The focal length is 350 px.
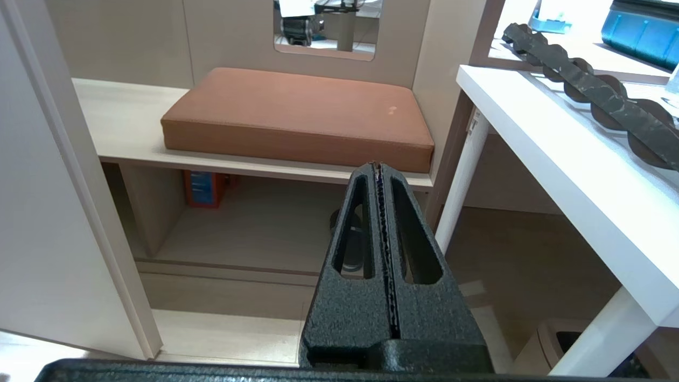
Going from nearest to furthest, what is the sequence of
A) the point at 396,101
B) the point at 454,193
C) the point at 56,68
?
the point at 56,68
the point at 454,193
the point at 396,101

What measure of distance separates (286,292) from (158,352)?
36.7 cm

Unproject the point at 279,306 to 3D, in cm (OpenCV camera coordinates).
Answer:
(-17.6, 34.2, 101.7)

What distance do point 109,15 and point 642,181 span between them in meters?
1.39

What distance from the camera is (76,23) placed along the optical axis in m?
1.11

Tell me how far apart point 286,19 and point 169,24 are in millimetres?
374

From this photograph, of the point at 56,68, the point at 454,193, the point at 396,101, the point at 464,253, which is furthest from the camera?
the point at 464,253

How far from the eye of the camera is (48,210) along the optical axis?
0.60m

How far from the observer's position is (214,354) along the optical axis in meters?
0.89

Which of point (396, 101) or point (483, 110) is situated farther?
point (396, 101)

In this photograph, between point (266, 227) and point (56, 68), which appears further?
point (266, 227)

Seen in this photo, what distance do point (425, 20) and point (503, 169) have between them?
67.2cm

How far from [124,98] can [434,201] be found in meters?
1.01

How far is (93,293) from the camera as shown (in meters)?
0.72

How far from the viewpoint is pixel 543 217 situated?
148.6cm

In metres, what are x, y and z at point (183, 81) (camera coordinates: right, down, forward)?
(-0.546, -0.381, 1.211)

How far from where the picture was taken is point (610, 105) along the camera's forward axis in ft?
1.41

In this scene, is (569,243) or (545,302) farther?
(569,243)

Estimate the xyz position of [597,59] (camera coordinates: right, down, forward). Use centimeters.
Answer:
(59.0, -30.1, 77.8)

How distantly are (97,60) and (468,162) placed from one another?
1242mm

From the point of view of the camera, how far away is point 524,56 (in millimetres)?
705

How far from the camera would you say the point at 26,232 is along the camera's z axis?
25.22 inches

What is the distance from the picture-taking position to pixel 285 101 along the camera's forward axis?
97.5cm
